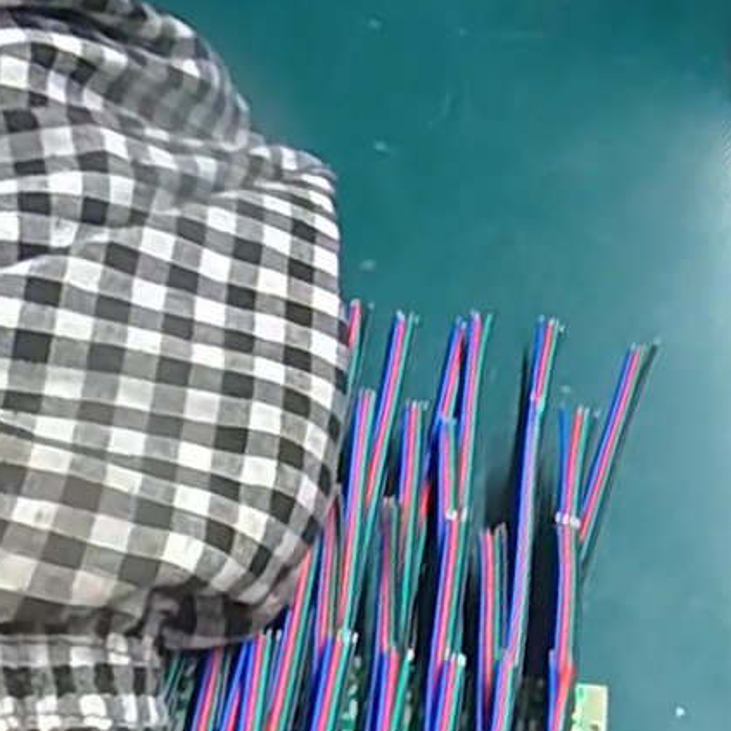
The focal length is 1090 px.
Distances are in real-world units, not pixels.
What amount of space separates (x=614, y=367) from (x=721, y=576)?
0.06 m

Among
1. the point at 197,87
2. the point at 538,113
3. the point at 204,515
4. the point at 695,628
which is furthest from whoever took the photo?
the point at 538,113

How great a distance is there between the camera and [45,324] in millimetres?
208

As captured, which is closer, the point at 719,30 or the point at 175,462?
the point at 175,462

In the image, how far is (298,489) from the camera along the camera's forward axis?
212mm

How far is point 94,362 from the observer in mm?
208

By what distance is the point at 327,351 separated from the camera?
23.2 centimetres

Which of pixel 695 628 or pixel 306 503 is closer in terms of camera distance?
pixel 306 503

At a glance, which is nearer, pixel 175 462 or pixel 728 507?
pixel 175 462

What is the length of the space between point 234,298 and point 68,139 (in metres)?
0.05

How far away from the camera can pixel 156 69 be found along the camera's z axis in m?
0.28

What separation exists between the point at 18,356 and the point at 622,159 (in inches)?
7.77

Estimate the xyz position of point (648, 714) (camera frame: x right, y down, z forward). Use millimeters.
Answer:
(62, 76, 229)

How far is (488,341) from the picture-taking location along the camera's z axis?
0.29 m

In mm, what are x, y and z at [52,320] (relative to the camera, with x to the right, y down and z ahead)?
(-57, -8, 208)

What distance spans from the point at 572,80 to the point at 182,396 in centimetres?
20.0

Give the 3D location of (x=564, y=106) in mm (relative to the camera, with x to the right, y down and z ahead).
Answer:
(62, -80, 346)

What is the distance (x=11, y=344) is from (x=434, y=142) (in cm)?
17.1

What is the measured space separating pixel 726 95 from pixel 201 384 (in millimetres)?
212

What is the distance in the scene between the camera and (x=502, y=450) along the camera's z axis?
0.900 ft

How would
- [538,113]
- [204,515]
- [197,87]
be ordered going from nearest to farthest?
[204,515]
[197,87]
[538,113]

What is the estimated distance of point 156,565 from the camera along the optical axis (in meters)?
0.19

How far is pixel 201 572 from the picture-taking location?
0.629 ft
